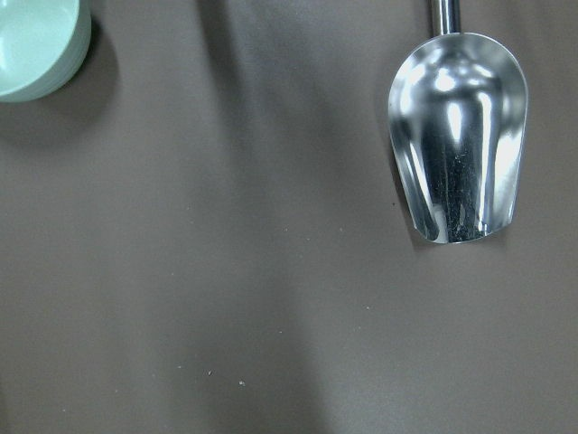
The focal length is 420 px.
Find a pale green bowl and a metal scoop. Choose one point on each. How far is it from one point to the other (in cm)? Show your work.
Pale green bowl: at (45, 33), depth ≈ 35.8 cm
Metal scoop: at (458, 95), depth ≈ 29.4 cm
Difference across the image ≈ 33.7 cm
Depth difference = 35.8 - 29.4 = 6.4 cm
Distance = √(difference across the image² + depth difference²) = √(33.7² + 6.4²) = 34.3 cm
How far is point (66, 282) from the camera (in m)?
0.344
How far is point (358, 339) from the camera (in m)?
0.320
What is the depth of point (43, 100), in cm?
36.0
